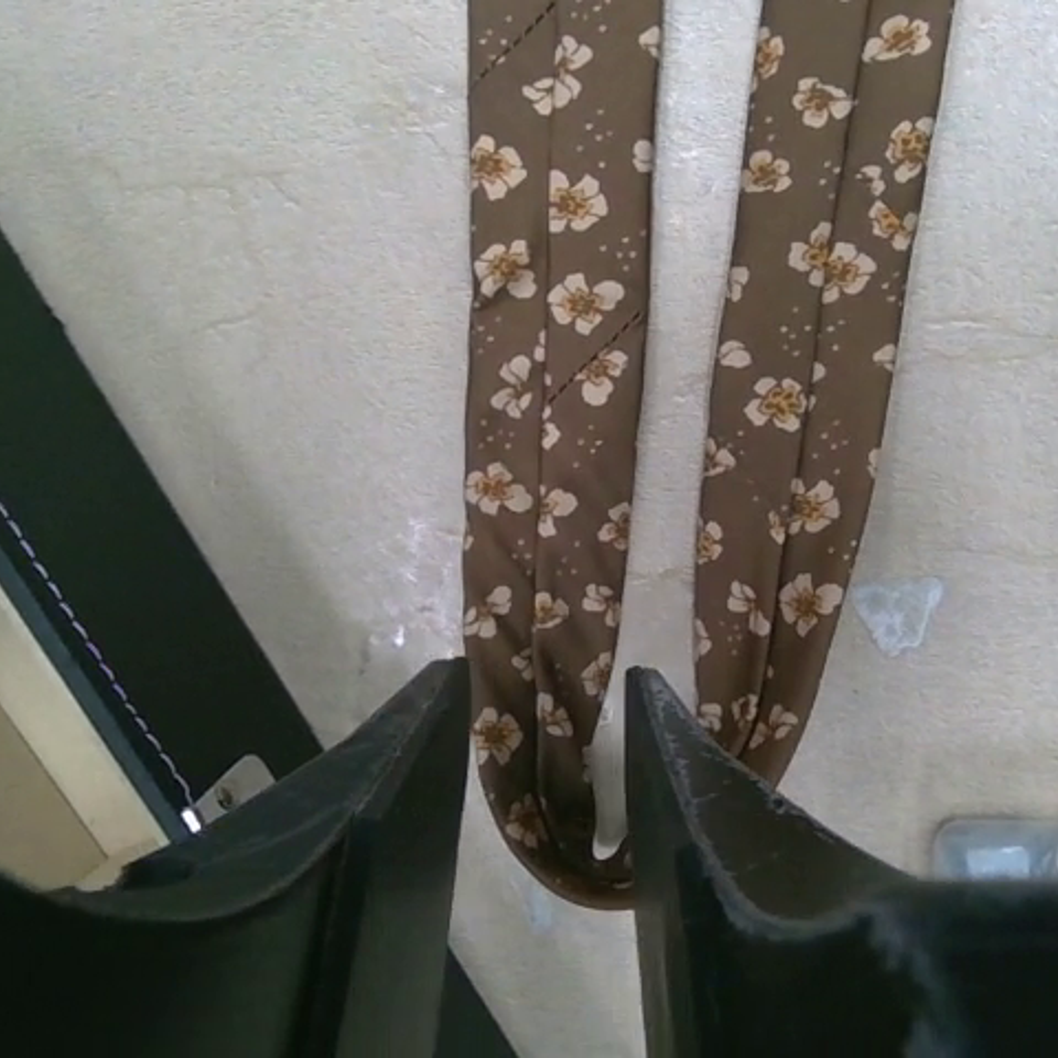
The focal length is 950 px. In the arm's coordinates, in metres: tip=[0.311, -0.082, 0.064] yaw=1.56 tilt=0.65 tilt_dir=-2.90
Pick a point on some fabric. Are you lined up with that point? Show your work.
Fabric: at (851, 54)
Going straight down, the gripper lands at: (597, 609)
Error right in the picture ≈ 0.044 m
Error up in the picture ≈ 0.103 m
Picture right, in the arm's axes = (cos(yaw), sin(yaw)) = (cos(1.56), sin(1.56)) = (0.011, 1.000)
Picture up, in the arm's axes = (-sin(yaw), cos(yaw)) = (-1.000, 0.011)
Move = error right × picture right + error up × picture up = 0.044 × (0.011, 1.000) + 0.103 × (-1.000, 0.011) = (-0.103, 0.045) m
Target = tip + move = (0.311, -0.082) + (-0.103, 0.045) = (0.208, -0.037) m
Distance to move = √((-0.103)² + 0.045²) = 0.112 m
Lined up (within 0.02 m)? 0.112 ≥ 0.02, so no
